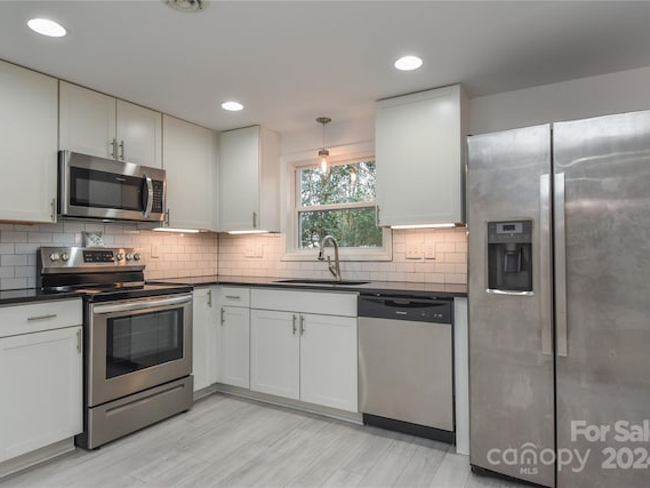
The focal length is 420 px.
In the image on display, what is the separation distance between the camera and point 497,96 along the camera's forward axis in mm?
2974

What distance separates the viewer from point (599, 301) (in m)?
1.93

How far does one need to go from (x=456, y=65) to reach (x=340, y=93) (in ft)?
2.60

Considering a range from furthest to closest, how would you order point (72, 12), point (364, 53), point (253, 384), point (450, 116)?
1. point (253, 384)
2. point (450, 116)
3. point (364, 53)
4. point (72, 12)

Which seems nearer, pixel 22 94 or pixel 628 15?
pixel 628 15

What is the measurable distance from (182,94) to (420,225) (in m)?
1.90

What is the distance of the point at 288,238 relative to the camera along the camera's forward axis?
3.92 m

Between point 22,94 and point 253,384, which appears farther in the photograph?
point 253,384

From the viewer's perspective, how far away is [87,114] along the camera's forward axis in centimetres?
281

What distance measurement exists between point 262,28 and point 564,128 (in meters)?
1.53

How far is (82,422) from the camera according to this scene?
2477mm

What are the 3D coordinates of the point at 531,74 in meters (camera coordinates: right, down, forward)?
(1.29, -1.05, 2.65)

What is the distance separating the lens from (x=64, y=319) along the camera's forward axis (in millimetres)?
2418

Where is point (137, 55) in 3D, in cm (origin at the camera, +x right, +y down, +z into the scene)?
(-105, -105, 236)

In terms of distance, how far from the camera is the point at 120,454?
2.42m

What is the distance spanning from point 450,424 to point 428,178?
1538 millimetres

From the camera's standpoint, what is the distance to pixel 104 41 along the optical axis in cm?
220

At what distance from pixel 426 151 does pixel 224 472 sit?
2.28 m

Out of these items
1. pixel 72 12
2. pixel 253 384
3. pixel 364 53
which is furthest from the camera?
pixel 253 384

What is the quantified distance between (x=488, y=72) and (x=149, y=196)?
2.48 meters

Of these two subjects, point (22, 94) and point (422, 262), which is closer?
point (22, 94)

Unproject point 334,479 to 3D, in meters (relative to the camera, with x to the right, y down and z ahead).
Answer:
(0.05, 1.20, 2.15)

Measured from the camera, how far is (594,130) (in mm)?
1943
